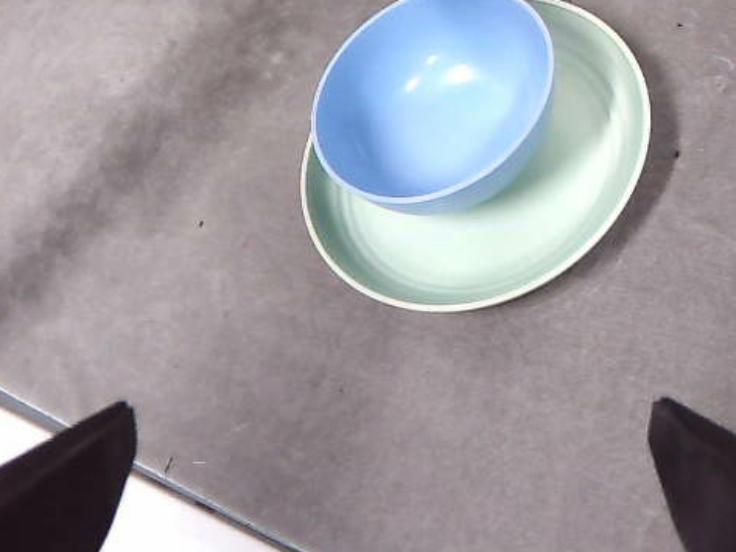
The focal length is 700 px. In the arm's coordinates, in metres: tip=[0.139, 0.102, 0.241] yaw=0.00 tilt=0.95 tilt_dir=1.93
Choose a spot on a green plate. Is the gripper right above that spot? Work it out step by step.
Green plate: at (484, 255)
Where the gripper would land: (619, 550)
Gap right in the picture ≈ -0.046 m
Gap up in the picture ≈ 0.147 m
Picture right, in the arm's axes = (cos(yaw), sin(yaw)) = (cos(0.00), sin(0.00)) = (1.000, 0.000)
Picture up, in the arm's axes = (-sin(yaw), cos(yaw)) = (0.000, 1.000)
Move = gap right × picture right + gap up × picture up = -0.046 × (1.000, 0.000) + 0.147 × (0.000, 1.000) = (-0.046, 0.147) m
Target = tip + move = (0.139, 0.102) + (-0.046, 0.147) = (0.093, 0.249) m
Length of the move = √((-0.046)² + 0.147²) = 0.154 m
Lined up (within 0.02 m)? 0.154 ≥ 0.02, so no
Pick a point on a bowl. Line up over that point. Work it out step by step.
Bowl: at (430, 112)
Where the gripper would land: (619, 550)
Gap right in the picture ≈ -0.072 m
Gap up in the picture ≈ 0.248 m
Picture right, in the arm's axes = (cos(yaw), sin(yaw)) = (cos(0.00), sin(0.00)) = (1.000, 0.000)
Picture up, in the arm's axes = (-sin(yaw), cos(yaw)) = (0.000, 1.000)
Move = gap right × picture right + gap up × picture up = -0.072 × (1.000, 0.000) + 0.248 × (0.000, 1.000) = (-0.072, 0.248) m
Target = tip + move = (0.139, 0.102) + (-0.072, 0.248) = (0.067, 0.350) m
Length of the move = √((-0.072)² + 0.248²) = 0.258 m
Lined up to begin with (within 0.02 m)? 0.258 ≥ 0.02, so no
